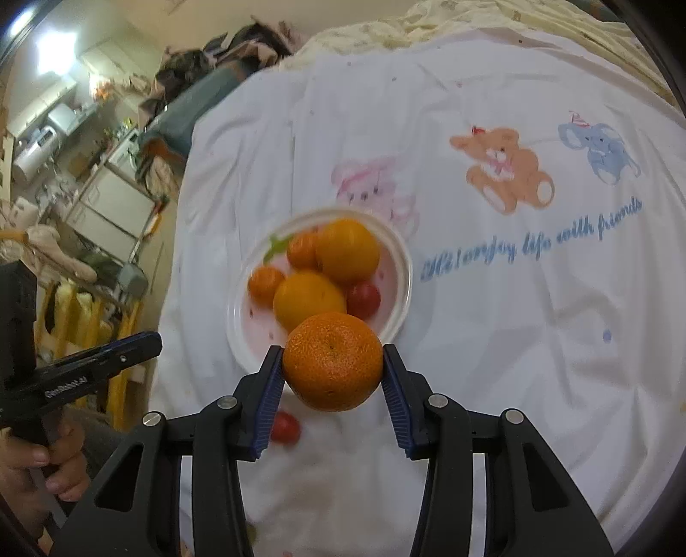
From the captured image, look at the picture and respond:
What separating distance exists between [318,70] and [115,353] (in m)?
0.614

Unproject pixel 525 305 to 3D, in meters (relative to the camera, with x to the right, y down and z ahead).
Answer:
(0.153, 0.016, 0.170)

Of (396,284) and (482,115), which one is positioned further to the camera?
(482,115)

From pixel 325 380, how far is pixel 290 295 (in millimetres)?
120

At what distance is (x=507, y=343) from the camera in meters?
0.163

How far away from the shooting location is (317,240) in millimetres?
241

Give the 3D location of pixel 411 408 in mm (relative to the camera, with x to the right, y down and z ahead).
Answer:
(24, 39, 74)

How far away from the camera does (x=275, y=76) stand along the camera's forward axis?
540 mm

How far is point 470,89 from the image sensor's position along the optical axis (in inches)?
11.11

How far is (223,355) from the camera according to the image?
0.271 metres

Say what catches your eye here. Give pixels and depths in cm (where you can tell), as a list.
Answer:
- bright ceiling light (52,47)
- tangerine (332,361): 10.2 cm

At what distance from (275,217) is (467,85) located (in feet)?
1.211

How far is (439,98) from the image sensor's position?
300 mm

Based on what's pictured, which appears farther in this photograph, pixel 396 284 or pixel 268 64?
pixel 268 64

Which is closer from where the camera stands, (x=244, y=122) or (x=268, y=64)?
(x=244, y=122)

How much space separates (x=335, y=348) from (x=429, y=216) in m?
0.186

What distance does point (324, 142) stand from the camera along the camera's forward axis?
362 mm

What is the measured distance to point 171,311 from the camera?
0.320 meters
